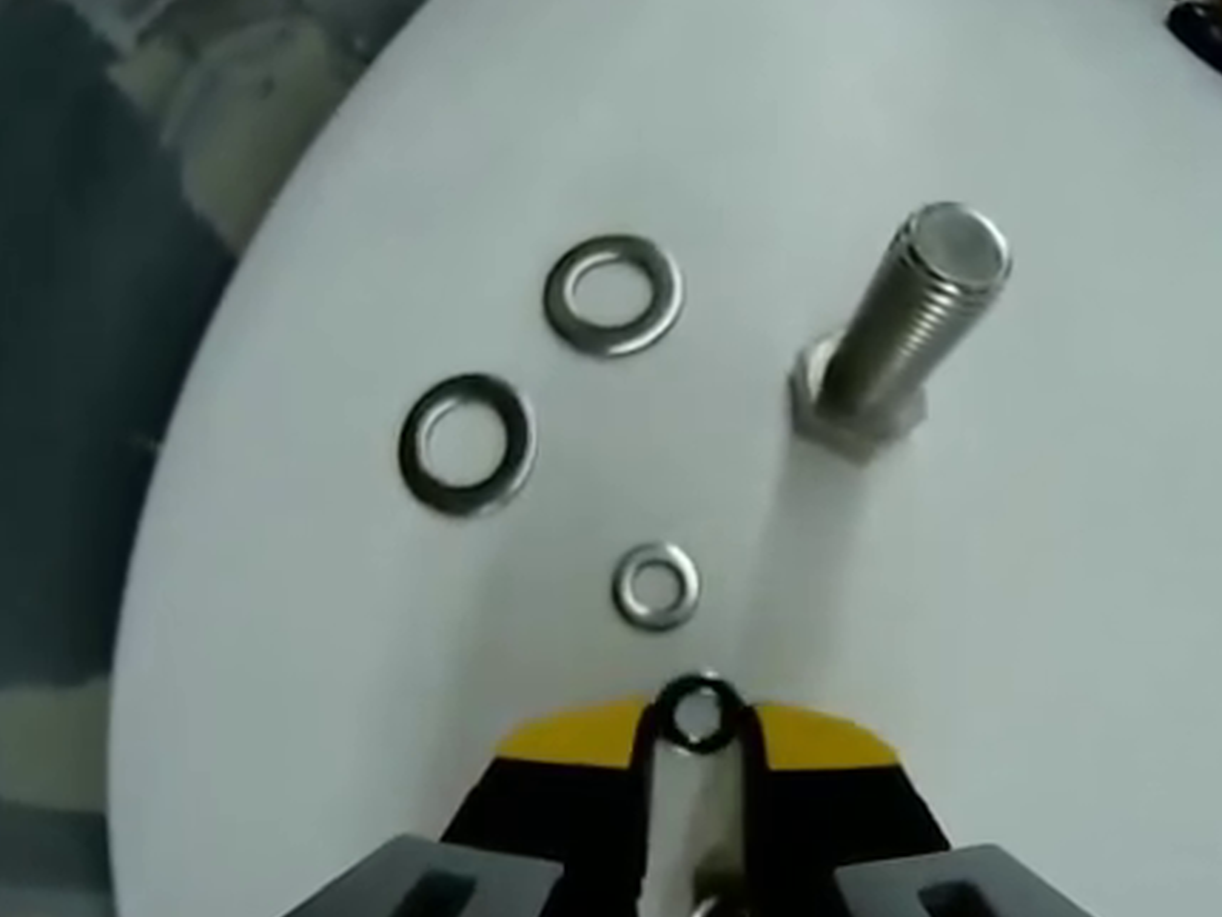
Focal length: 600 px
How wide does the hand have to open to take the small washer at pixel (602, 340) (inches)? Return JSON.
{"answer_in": 1.4}
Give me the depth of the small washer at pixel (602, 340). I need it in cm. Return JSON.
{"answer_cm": 14.5}
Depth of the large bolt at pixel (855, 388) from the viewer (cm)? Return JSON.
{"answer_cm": 11.8}
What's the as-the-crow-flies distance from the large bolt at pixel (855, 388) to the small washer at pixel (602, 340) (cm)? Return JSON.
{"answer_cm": 6.2}
